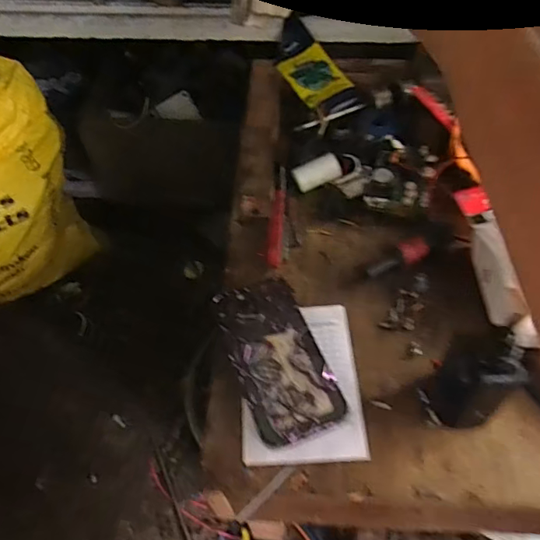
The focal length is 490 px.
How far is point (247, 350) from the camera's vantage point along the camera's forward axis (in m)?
0.456

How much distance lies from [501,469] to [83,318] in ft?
2.388

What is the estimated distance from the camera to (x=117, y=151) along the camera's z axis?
37.16 inches

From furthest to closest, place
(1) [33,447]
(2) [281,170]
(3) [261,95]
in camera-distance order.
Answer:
(1) [33,447], (3) [261,95], (2) [281,170]

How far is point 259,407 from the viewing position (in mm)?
422

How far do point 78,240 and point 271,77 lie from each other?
0.497 meters

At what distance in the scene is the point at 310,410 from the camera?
1.377 feet

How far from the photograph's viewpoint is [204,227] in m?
0.951

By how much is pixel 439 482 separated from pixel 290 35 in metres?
0.612

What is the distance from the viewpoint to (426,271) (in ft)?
1.717

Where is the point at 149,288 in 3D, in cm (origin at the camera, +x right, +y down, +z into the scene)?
(-22.7, 3.4, 93.0)

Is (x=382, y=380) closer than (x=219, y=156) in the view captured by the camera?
Yes

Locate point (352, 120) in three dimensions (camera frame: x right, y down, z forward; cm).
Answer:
(11.0, -19.9, 65.3)

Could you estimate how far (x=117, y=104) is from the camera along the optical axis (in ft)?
3.095

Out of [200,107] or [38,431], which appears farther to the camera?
[200,107]

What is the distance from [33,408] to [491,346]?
68.9 cm

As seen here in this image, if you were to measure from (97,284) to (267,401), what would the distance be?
1.997 feet

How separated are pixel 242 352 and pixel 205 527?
1.164 ft

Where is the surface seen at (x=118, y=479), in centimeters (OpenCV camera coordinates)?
(-22.0, 30.5, 71.6)

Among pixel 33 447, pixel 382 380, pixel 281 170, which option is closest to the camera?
pixel 382 380

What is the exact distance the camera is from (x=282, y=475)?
0.396 metres

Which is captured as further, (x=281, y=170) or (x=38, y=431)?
(x=38, y=431)

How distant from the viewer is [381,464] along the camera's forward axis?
40.1cm
